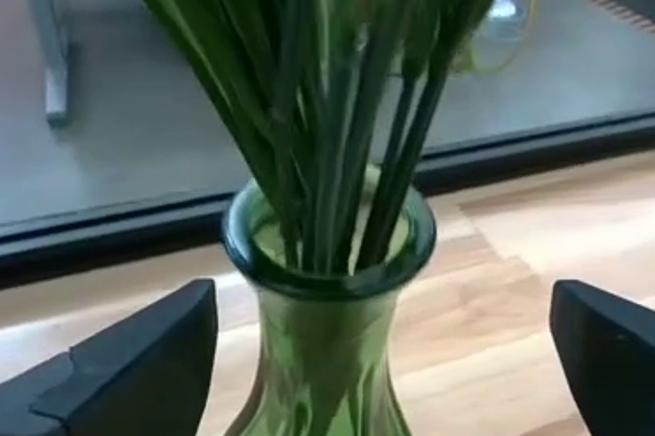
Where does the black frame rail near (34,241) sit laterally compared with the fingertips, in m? Estimate: 0.144 m to the left.
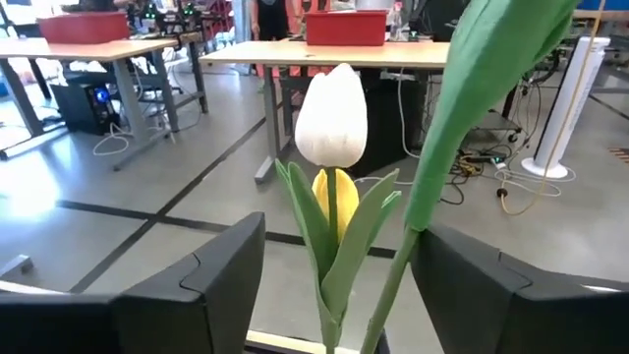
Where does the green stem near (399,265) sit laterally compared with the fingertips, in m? Estimate: 0.018 m to the right.
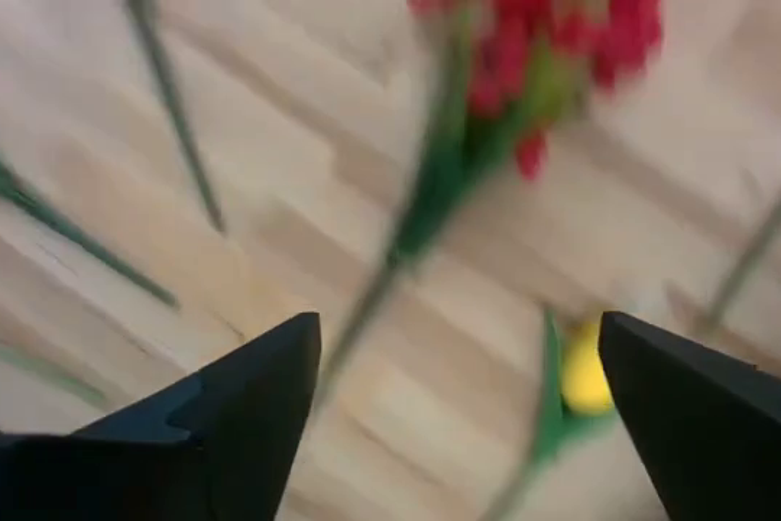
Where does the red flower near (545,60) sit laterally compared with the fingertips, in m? Estimate: 0.038 m to the right.
